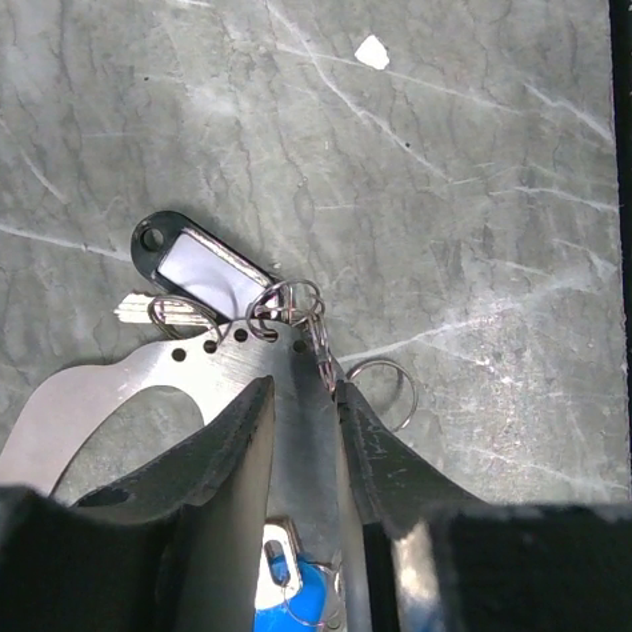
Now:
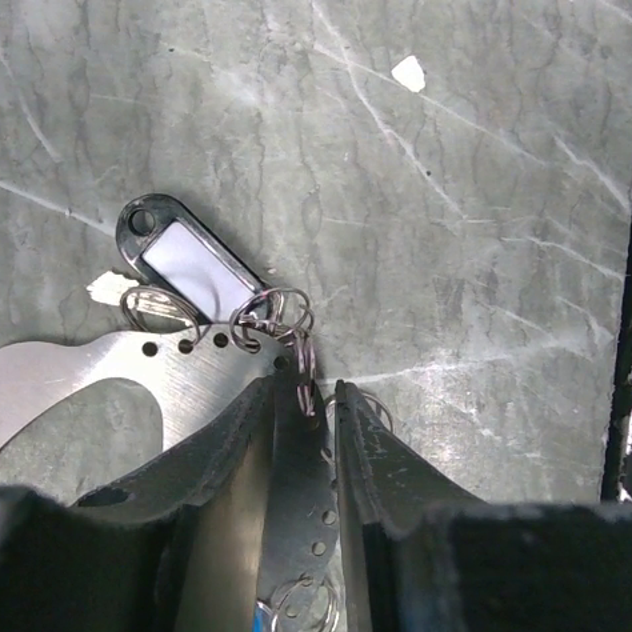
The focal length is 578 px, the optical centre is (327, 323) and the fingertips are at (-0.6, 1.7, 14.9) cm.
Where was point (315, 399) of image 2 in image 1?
[336, 373]
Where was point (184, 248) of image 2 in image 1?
[194, 256]
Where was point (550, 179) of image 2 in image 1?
[527, 127]
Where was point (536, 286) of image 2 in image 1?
[531, 232]
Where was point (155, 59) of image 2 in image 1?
[133, 90]
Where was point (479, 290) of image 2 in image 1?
[476, 246]
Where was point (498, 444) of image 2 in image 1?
[519, 389]
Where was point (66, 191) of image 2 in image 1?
[78, 228]
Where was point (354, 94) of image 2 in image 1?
[322, 83]
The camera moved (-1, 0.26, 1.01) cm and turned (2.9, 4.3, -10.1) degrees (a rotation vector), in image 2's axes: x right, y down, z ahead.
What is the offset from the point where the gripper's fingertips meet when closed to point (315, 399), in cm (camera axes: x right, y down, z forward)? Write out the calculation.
In image 1: (336, 373)
Lens distortion: small
With the camera's turn undone = (336, 373) rotated by (-2.9, -4.3, 10.1) degrees = (281, 400)
Parallax in x = 281 − 315 = -34 px
Pixels from centre = 281 − 327 = -46 px
Depth = (focal length × move right − pixels from centre × move ahead) / parallax = (578 × (-1) − (-46) × 1.01) / (-34) = (-578 − (-46.46)) / (-34) = -531.54 / (-34) = 15.6 cm
Right of the camera = (x − centre x) × depth / focal length = (315 − 327) × 15.6 / 578 = -0.3 cm
Down from the camera = (y − centre y) × depth / focal length = (399 − 323) × 15.6 / 578 = 2.1 cm
From the fingertips = (right, down, depth) − fingertips = (-0.3, 2.1, 15.6) − (-0.6, 1.7, 14.9) = (0.3, 0.4, 0.7) cm
Is that point where the fingertips would close? yes
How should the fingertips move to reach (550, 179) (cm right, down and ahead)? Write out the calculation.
In image 1: (527, 127)
Lens distortion: small
With the camera's turn undone = (527, 127) rotated by (-2.9, -4.3, 10.1) degrees = (505, 196)
Parallax in x = 505 − 550 = -45 px
Pixels from centre = 505 − 327 = 178 px
Depth = (focal length × move right − pixels from centre × move ahead) / parallax = (578 × (-1) − 178 × 1.01) / (-45) = (-578 − 179.78) / (-45) = -757.78 / (-45) = 16.8 cm
Right of the camera = (x − centre x) × depth / focal length = (550 − 327) × 16.8 / 578 = 6.5 cm
Down from the camera = (y − centre y) × depth / focal length = (179 − 323) × 16.8 / 578 = -4.2 cm
From the fingertips = (right, down, depth) − fingertips = (6.5, -4.2, 16.8) − (-0.6, 1.7, 14.9) = (7.1, -5.9, 1.9) cm
Is that point where the fingertips would close? no
